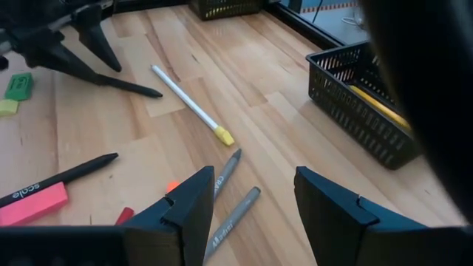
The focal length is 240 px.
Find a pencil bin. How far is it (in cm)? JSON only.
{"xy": [344, 66], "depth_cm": 30.8}
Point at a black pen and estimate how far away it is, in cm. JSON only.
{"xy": [66, 176], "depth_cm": 20.6}
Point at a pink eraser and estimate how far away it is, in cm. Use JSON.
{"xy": [26, 210], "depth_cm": 18.5}
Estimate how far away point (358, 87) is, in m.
0.324
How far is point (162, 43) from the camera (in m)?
0.383
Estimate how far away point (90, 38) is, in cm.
29.5
